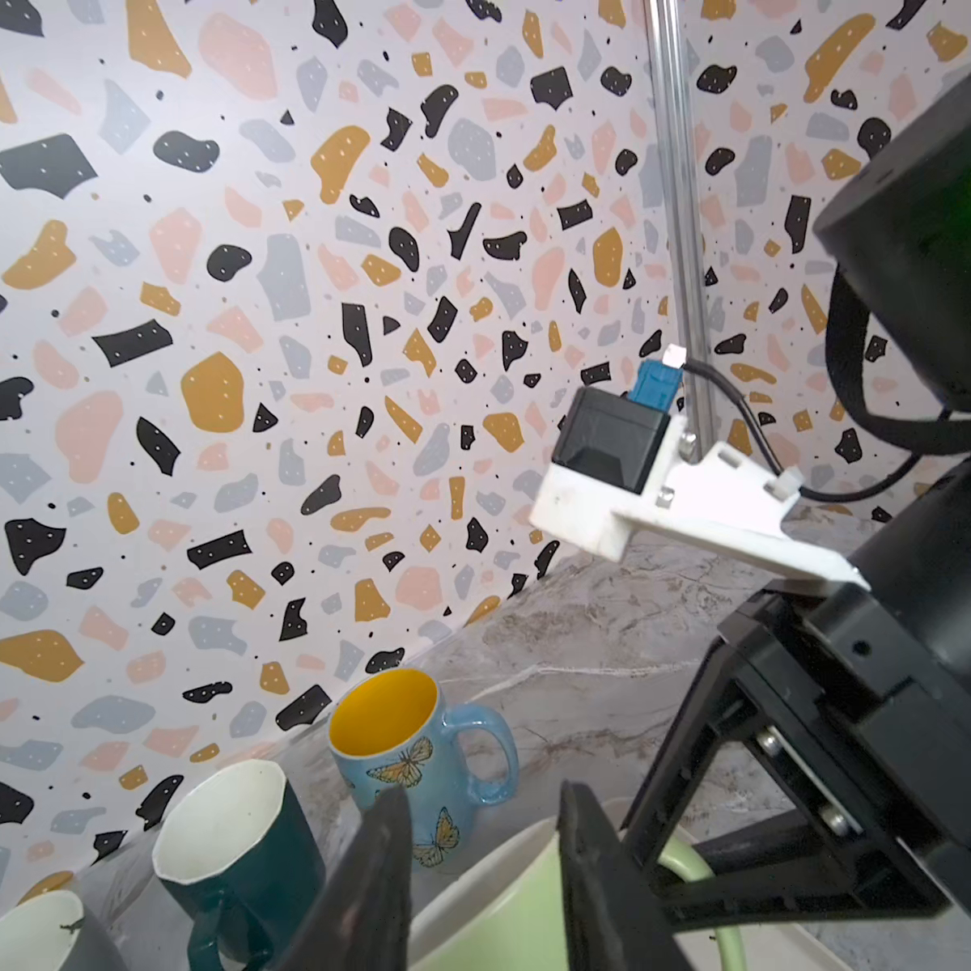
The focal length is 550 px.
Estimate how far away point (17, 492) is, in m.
0.438
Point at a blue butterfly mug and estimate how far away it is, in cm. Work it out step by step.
Pixel: (424, 760)
Endpoints: (353, 689), (477, 807)
Span in the image = √((477 − 353)² + (807 − 689)²) = 171 px
Real span ≈ 12.6 cm
Depth = focal length × real span ÷ span in the image = 550 × 12.6 ÷ 171 = 40.5 cm
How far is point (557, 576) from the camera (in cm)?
70.4
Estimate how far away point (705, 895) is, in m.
0.151
